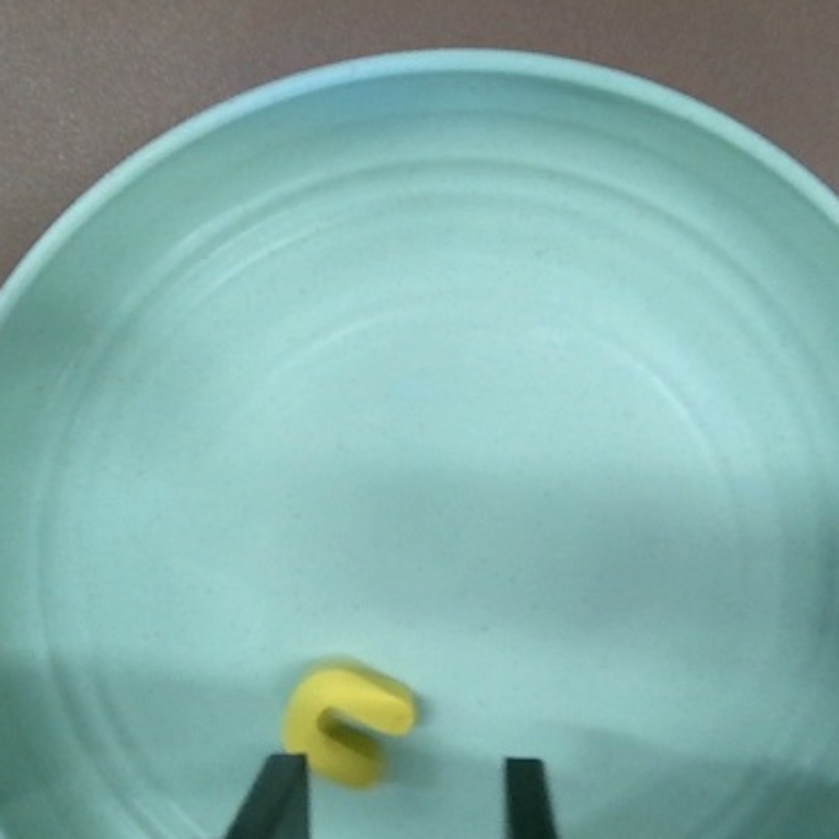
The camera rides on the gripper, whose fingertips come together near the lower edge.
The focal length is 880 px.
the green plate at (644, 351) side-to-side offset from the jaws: right: 4.6 centimeters
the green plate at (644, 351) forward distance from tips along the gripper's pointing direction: 2.0 centimeters
